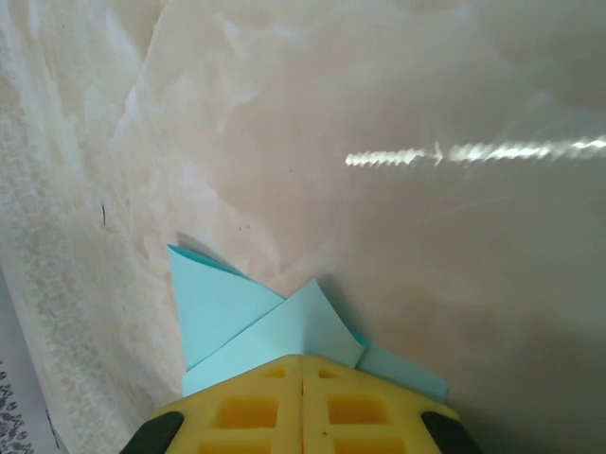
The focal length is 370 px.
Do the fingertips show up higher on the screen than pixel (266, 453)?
Yes.
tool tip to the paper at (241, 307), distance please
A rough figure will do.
3 cm.
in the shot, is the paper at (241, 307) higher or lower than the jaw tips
Higher.
